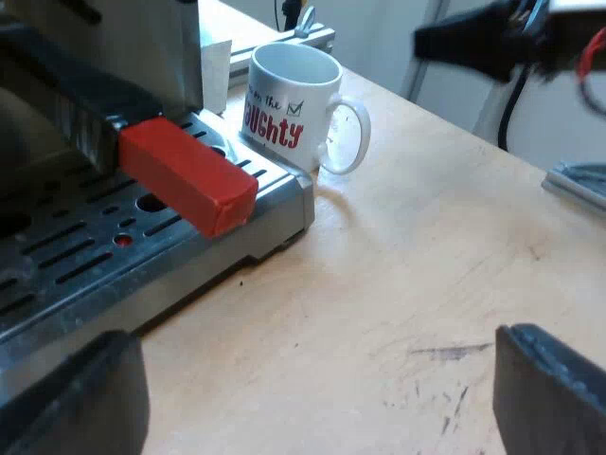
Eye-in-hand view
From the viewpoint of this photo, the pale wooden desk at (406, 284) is 45.4 cm away.
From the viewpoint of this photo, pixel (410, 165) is 59.4 cm away.
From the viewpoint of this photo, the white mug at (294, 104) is 48.1 cm away.
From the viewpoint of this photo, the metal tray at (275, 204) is 41.2 cm away.
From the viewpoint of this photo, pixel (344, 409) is 35.6 cm away.
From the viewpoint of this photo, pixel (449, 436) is 35.7 cm away.
